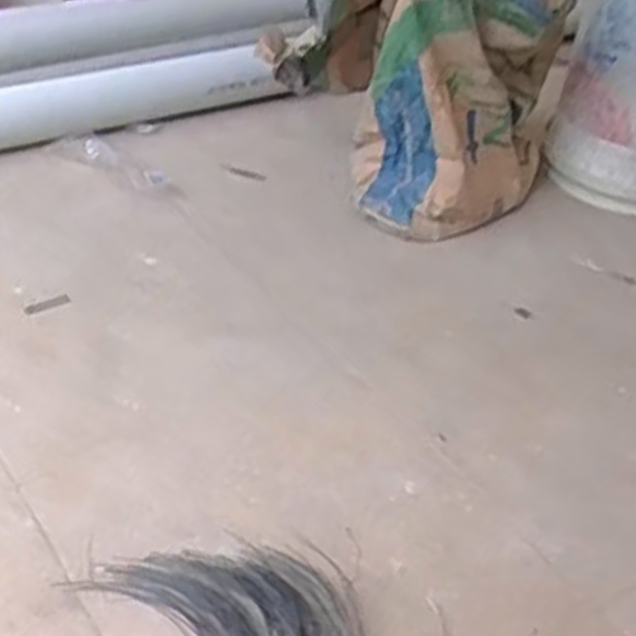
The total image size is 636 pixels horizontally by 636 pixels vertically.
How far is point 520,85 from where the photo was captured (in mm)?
1232

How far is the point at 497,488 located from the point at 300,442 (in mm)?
197

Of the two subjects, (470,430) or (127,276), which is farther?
(127,276)

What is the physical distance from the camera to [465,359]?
1.12 meters

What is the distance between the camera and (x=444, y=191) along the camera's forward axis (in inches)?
50.36

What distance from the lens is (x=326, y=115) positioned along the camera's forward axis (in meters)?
1.49

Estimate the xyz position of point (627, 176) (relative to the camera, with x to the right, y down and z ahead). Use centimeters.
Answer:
(42.8, -19.5, 137.8)

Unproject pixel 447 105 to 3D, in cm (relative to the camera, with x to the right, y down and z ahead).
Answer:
(15.7, -25.7, 120.6)

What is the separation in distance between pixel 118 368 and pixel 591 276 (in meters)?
0.60

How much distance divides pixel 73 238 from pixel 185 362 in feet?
0.89

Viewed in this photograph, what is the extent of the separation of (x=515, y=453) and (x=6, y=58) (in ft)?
3.49

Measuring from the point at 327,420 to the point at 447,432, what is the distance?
0.406ft

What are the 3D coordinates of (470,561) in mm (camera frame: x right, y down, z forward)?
(139, 222, 896)

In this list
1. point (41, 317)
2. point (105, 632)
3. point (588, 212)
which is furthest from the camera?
point (588, 212)

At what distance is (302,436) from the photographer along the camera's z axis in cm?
98.8

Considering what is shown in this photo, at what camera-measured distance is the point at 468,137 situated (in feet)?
4.10

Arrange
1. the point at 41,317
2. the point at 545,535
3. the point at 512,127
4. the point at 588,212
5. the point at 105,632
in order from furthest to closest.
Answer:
the point at 588,212
the point at 512,127
the point at 41,317
the point at 545,535
the point at 105,632

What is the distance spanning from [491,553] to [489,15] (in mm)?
608

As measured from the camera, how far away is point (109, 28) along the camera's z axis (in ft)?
5.29

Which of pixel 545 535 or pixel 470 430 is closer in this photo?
pixel 545 535

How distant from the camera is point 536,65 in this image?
4.007 feet

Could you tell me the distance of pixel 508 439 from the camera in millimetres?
1022

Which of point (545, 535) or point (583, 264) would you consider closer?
point (545, 535)
